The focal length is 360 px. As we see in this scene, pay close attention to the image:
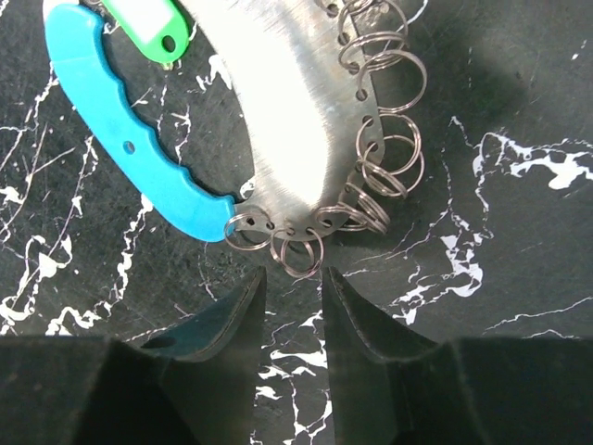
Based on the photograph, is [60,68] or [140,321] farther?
[140,321]

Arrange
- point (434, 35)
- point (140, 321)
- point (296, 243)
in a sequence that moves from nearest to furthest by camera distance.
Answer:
point (434, 35), point (296, 243), point (140, 321)

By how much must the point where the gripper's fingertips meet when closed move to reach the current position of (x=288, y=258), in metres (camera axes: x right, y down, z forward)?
(-0.003, -0.004, 0.026)

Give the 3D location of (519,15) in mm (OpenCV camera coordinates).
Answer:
(69, -65, 111)

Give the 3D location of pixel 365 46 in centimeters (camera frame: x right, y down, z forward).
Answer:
(2.4, -6.2, 12.5)

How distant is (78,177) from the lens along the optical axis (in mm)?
188

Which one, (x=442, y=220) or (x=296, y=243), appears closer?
(x=442, y=220)

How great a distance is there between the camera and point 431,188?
14.2 cm

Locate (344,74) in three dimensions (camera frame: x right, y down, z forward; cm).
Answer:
(1.7, -5.4, 13.0)

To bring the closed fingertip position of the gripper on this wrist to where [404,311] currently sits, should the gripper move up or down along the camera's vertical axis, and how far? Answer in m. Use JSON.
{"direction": "down", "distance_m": 0.020}

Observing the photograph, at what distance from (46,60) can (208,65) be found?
0.265ft

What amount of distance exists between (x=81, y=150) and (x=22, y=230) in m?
0.08

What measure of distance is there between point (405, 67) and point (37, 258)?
9.38 inches

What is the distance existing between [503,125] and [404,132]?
0.109 feet

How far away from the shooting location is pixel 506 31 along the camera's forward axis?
11.3 cm

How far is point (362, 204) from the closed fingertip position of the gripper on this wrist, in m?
0.04

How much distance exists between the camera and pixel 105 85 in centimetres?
15.5

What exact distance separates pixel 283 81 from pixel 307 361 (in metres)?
0.15

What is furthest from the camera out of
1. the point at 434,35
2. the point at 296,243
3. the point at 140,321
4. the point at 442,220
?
the point at 140,321

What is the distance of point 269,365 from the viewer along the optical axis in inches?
8.39

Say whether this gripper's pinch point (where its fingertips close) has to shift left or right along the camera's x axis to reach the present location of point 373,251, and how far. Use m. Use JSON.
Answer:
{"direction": "right", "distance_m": 0.035}

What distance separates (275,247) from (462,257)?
0.08m

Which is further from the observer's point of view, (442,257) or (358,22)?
(442,257)

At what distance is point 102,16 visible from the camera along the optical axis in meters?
0.15

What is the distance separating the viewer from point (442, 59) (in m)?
0.12

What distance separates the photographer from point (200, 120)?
0.15 meters

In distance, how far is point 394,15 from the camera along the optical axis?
0.391 feet
